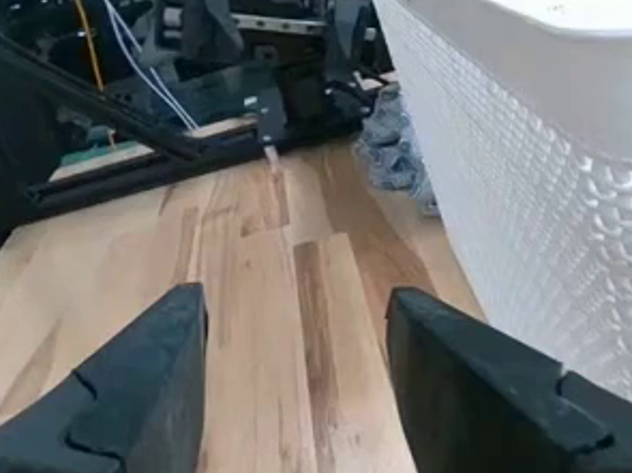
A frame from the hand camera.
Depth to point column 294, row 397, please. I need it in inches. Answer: 15.6in
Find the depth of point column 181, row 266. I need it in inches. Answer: 22.6in
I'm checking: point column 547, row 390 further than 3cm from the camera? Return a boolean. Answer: true
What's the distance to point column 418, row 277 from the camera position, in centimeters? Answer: 47.3cm
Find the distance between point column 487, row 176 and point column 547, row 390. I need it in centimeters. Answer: 17.0cm
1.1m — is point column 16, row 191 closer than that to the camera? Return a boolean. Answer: true
